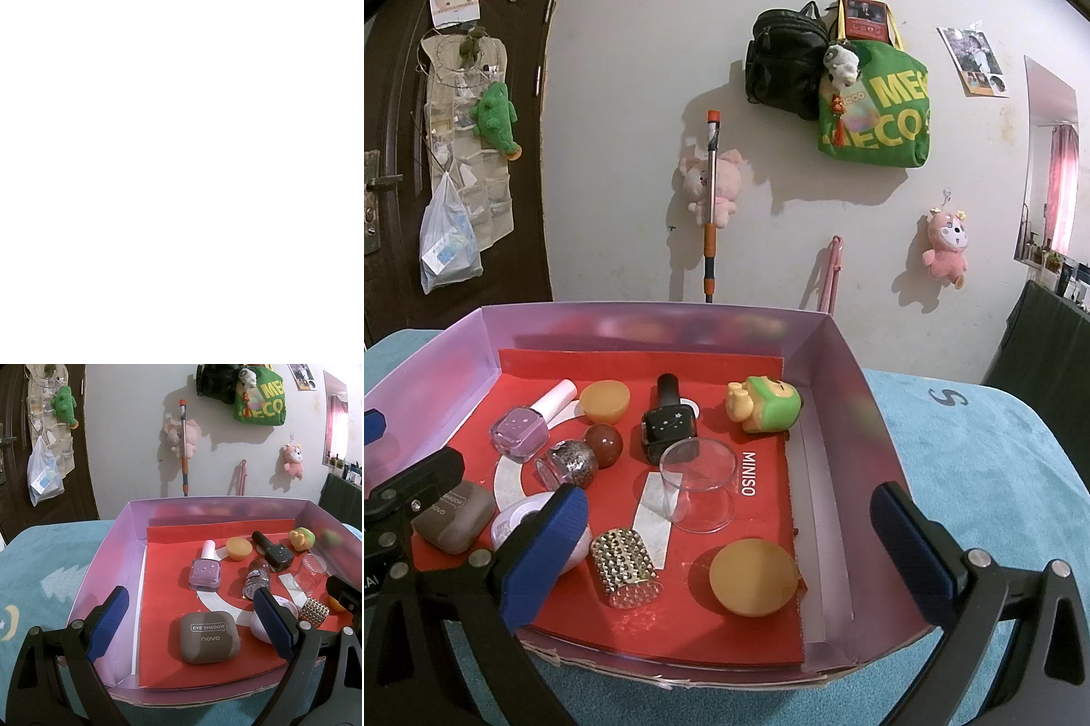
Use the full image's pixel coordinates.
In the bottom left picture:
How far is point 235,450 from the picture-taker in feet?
3.066

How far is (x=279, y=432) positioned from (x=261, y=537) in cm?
106.9

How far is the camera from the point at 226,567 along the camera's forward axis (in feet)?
0.713

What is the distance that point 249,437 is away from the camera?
869 mm

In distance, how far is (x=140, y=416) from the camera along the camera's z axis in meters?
0.829

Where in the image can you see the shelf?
[356,502]

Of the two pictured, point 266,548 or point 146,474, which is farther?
point 146,474

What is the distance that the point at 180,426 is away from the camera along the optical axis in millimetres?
812

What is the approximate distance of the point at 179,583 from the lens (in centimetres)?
20.0

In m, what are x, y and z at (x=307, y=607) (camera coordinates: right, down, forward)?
(0.126, 0.064, 0.129)

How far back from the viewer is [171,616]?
16.2 cm

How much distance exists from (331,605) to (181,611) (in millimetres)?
179

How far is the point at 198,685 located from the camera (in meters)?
0.100

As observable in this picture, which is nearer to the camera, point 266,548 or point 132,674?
point 132,674

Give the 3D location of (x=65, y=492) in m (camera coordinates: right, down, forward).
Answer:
(-0.685, -0.304, 0.819)

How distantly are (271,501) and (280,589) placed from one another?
143mm

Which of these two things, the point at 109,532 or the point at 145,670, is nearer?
the point at 145,670

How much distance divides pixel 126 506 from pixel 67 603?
15.1cm
